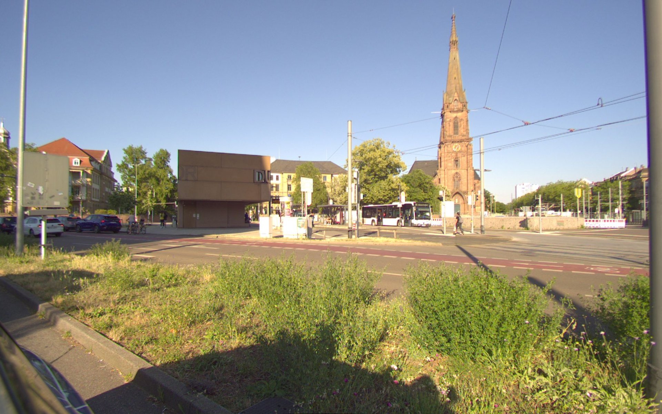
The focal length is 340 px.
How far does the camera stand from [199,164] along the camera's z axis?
33.9 m

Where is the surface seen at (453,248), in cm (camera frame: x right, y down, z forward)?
(599, 193, 1610)

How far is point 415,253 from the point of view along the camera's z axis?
13.7 meters

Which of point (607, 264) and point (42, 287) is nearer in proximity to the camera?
point (42, 287)

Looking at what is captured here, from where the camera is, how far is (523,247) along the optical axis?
54.6 feet

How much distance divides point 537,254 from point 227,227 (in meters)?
31.3

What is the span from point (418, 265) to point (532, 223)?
31.4m

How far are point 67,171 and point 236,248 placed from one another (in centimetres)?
709

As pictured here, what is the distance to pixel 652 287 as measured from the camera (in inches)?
282

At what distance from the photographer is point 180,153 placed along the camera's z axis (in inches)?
1309

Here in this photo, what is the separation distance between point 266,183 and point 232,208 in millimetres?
5505

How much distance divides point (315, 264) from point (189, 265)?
3.87m

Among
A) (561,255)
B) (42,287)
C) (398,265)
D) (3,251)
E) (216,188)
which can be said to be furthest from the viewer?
(216,188)

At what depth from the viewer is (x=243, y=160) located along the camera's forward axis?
117 feet

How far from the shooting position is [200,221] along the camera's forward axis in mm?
37063

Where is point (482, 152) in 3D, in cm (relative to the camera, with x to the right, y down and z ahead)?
(1183, -390, 2593)

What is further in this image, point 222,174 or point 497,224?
point 497,224

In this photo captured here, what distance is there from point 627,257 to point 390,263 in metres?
9.06

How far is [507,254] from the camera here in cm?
1336

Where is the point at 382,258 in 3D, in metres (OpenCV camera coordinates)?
(2.00, 1.80, 12.12)

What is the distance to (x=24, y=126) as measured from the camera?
1204cm

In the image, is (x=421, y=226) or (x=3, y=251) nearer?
(x=3, y=251)

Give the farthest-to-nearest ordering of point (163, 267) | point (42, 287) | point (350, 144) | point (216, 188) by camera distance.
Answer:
point (216, 188) → point (350, 144) → point (163, 267) → point (42, 287)
